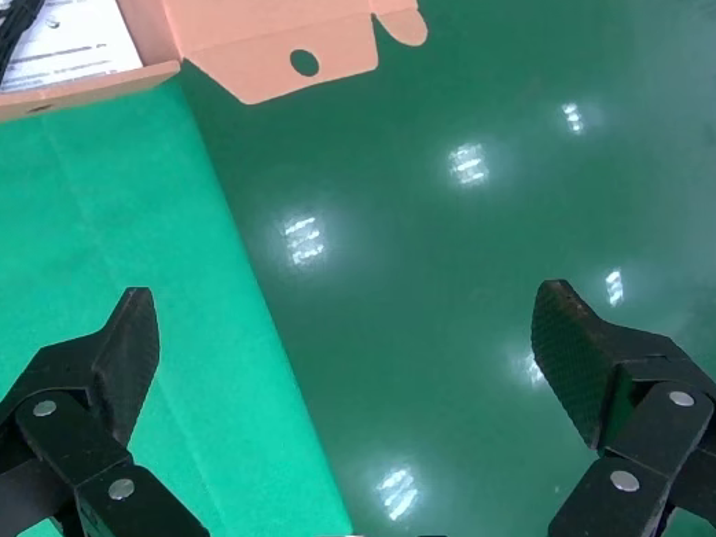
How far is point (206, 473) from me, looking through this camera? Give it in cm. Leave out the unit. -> 42.5
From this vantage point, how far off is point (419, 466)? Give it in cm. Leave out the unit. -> 57.5
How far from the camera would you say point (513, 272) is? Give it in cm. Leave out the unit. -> 69.6
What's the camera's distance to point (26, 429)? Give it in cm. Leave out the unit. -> 9.2
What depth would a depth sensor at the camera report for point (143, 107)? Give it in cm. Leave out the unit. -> 41.3
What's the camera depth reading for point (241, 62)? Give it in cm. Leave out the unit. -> 40.7
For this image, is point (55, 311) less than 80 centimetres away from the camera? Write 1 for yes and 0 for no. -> 1
